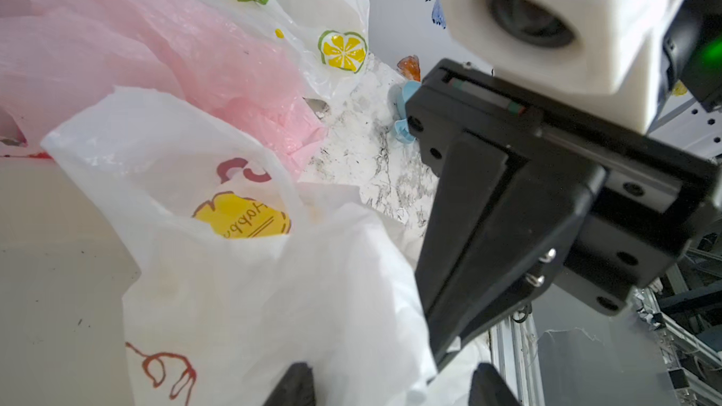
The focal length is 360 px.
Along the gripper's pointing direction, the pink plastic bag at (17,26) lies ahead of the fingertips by 11.4 cm.
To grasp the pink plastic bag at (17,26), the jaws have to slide left.
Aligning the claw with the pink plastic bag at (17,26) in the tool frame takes 17.1 cm to the left and 7.1 cm up.
